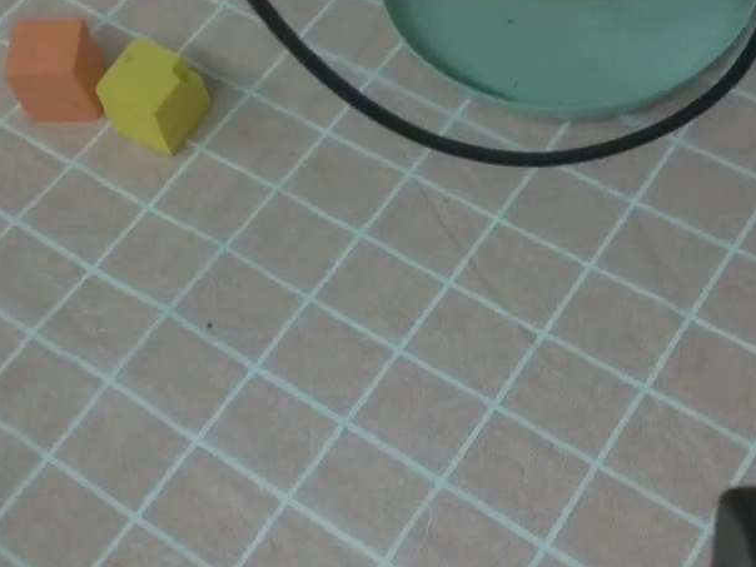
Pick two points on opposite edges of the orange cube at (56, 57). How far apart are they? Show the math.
Actual span ≈ 4.9 cm
Opposite edges: (56, 19), (56, 122)
Span in the image = 122 - 19 = 103 px
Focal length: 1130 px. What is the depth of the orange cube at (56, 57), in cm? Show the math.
Depth = focal length × actual span / span in the image = 1130 × 4.9 / 103 = 53.8 cm
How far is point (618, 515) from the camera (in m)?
0.44
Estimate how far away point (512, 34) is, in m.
0.56
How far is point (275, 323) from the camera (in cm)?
49.8
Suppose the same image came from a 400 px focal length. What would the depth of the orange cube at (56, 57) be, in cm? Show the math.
Depth = focal length × actual span / span in the image = 400 × 4.9 / 103 = 19.0 cm
